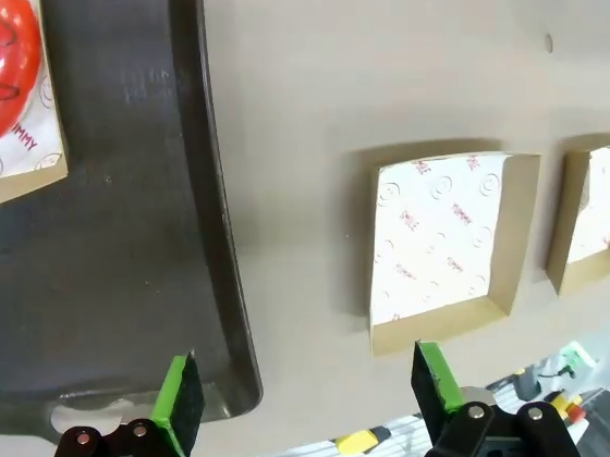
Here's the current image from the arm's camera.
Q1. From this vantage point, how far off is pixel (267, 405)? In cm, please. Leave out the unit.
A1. 31.0

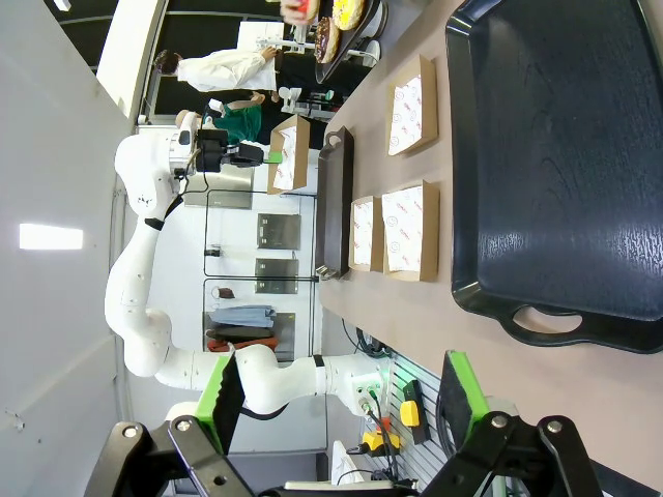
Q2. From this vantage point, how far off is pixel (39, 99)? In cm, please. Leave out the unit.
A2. 176.6

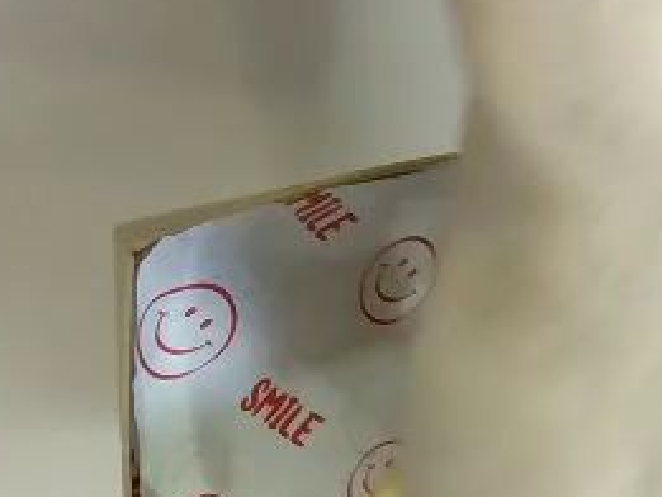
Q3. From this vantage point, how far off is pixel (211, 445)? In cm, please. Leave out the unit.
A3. 14.7

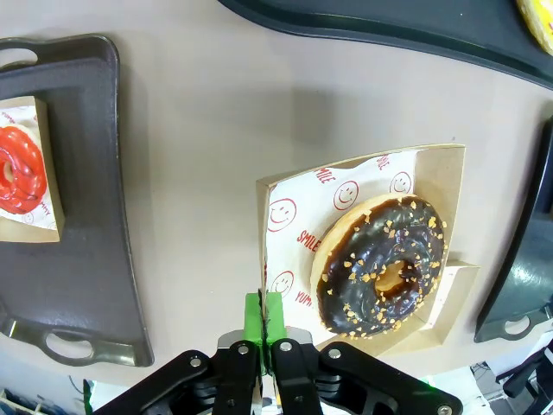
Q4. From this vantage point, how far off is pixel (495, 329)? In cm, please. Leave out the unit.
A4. 42.2

